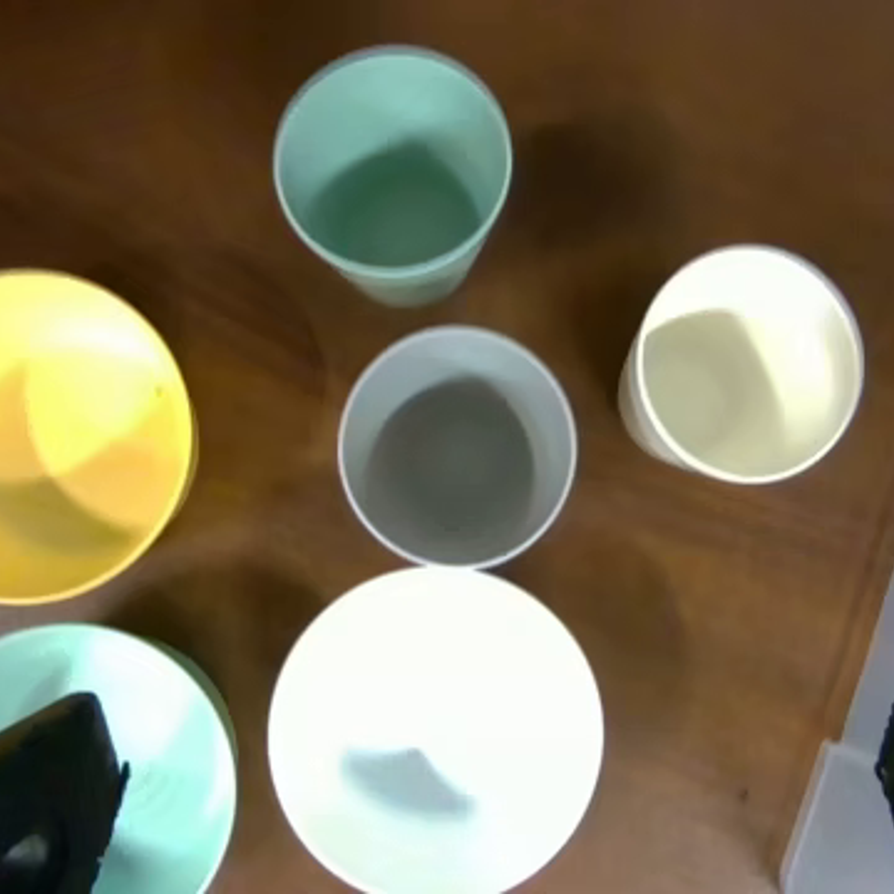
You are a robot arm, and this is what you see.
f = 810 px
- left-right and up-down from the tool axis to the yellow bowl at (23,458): 19.9 cm left and 7.6 cm down
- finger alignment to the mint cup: 4.4 cm left and 4.3 cm up
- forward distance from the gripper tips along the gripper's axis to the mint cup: 26.1 cm
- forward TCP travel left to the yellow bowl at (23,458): 22.2 cm
